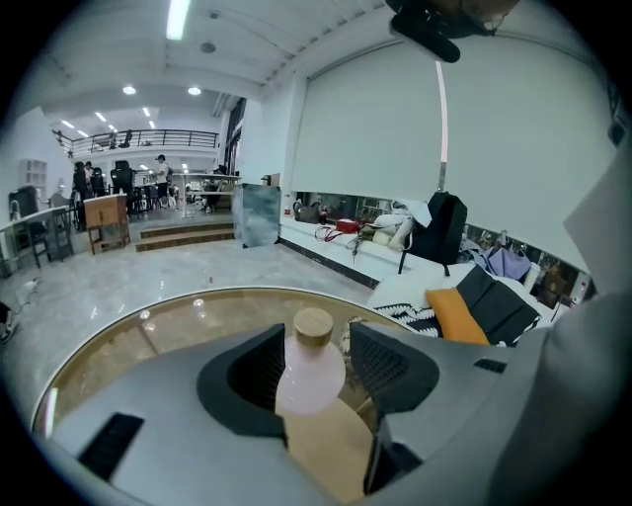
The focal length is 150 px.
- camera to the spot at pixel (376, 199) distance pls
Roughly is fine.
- 1483 mm
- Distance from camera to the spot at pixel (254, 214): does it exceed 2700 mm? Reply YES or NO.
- NO
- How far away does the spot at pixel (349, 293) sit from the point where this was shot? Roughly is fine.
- 1097 mm
